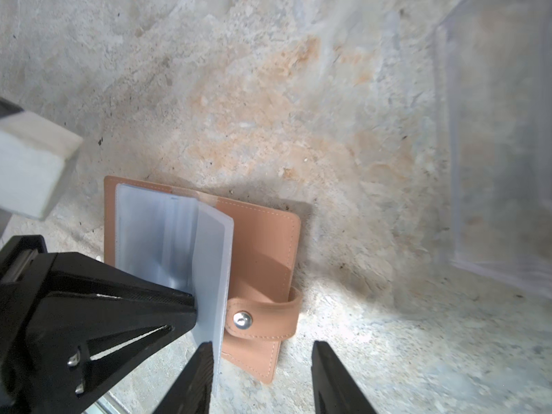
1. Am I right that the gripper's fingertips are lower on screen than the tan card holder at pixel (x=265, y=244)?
Yes.
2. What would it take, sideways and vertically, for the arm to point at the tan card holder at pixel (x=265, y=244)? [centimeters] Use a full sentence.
To center the tan card holder at pixel (x=265, y=244) on the tool axis, the gripper moves 0.0 centimetres to the right and 1.2 centimetres up.
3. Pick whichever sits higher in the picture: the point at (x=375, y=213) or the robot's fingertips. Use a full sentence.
In the picture, the point at (x=375, y=213) appears higher than the robot's fingertips.
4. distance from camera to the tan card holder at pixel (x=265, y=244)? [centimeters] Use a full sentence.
Seen from the camera, the tan card holder at pixel (x=265, y=244) lies at a depth of 14.1 centimetres.
